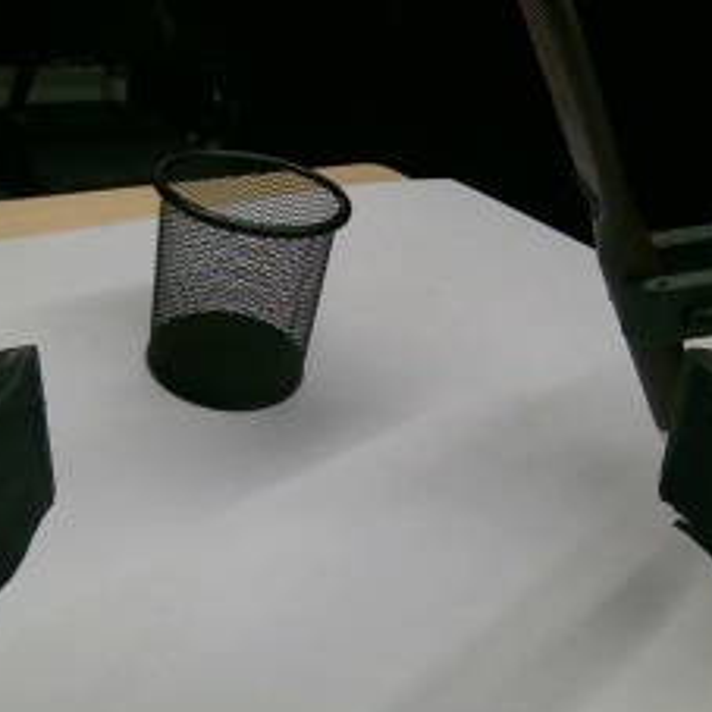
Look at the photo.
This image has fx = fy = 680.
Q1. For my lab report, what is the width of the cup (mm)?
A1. It's about 76 mm across.

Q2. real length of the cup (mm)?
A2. Roughly 127 mm at its longest.

